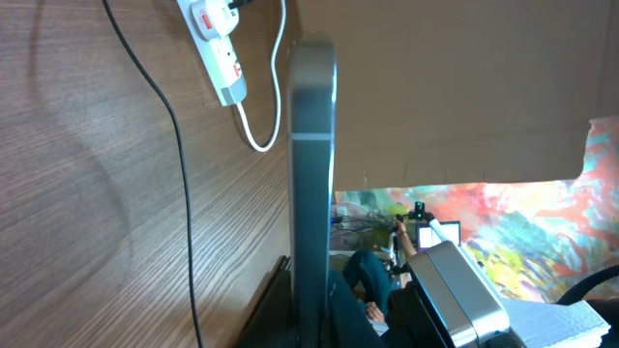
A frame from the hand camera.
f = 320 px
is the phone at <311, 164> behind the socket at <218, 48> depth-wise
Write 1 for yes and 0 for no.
0
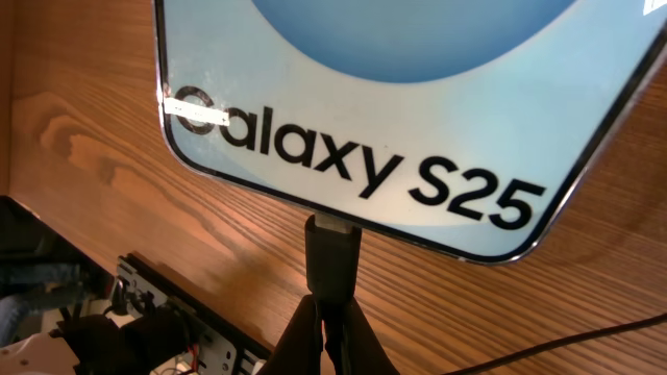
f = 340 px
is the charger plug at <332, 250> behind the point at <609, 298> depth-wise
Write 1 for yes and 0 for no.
0
